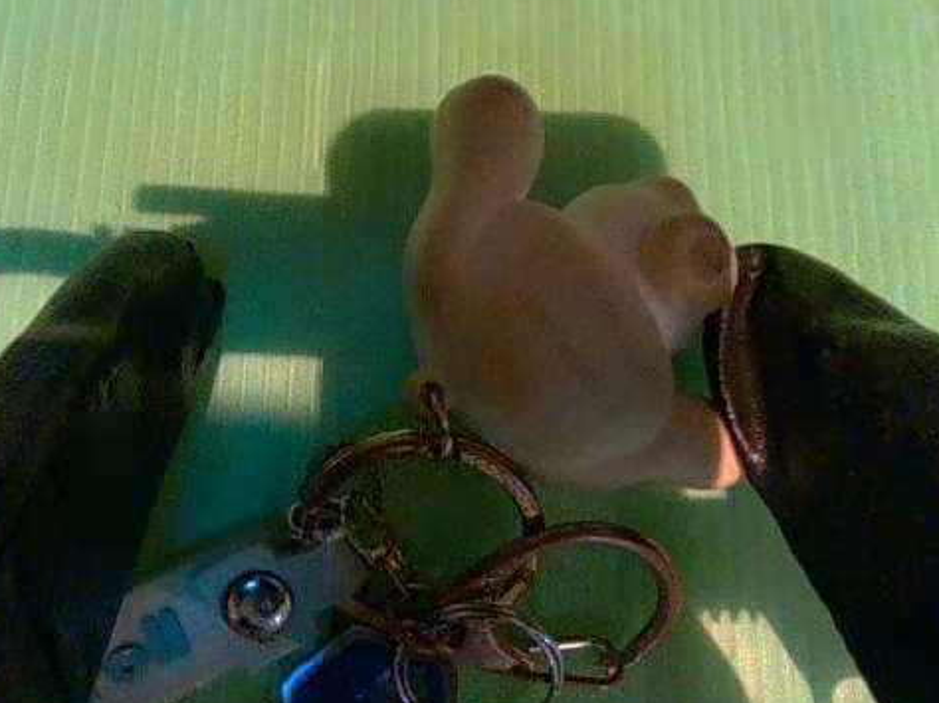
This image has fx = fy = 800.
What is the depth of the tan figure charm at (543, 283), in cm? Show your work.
Real span: about 3.7 cm
Edges: (407, 287), (736, 278)
Span in the image = sqrt((736 - 407)^2 + (287 - 278)^2) = 329 px
Depth = focal length * real span / span in the image = 800 * 3.7 / 329 = 9.0 cm
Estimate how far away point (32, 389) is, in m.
0.067
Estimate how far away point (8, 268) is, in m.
0.108
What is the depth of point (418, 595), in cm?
9.4
